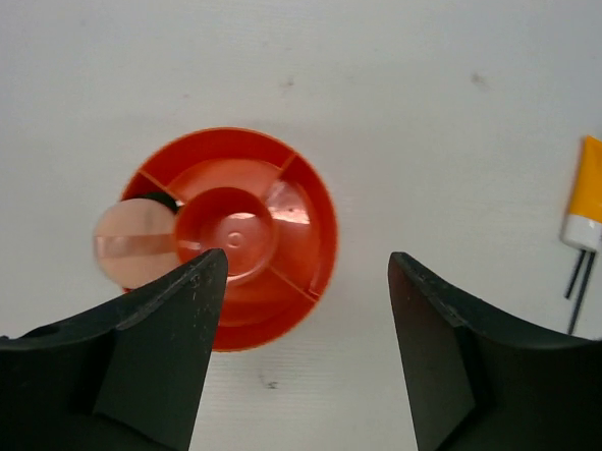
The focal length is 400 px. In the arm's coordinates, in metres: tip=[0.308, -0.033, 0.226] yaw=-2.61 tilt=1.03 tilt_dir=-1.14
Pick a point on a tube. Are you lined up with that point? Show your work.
Tube: pixel (601, 160)
Spot straight below the gripper: (282, 261)
Gap right in the picture ≈ 0.327 m
Gap up in the picture ≈ 0.105 m
Picture right, in the arm's axes = (cos(yaw), sin(yaw)) = (cos(-2.61), sin(-2.61)) = (-0.862, -0.507)
Picture up, in the arm's axes = (-sin(yaw), cos(yaw)) = (0.507, -0.862)
Move = gap right · picture right + gap up · picture up = 0.327 · (-0.862, -0.507) + 0.105 · (0.507, -0.862) = (-0.229, -0.256) m
Goal = tip + move = (0.308, -0.033) + (-0.229, -0.256) = (0.079, -0.289) m
Distance to move = √((-0.229)² + (-0.256)²) = 0.343 m
Lined up (within 0.02 m)? 0.343 ≥ 0.02, so no
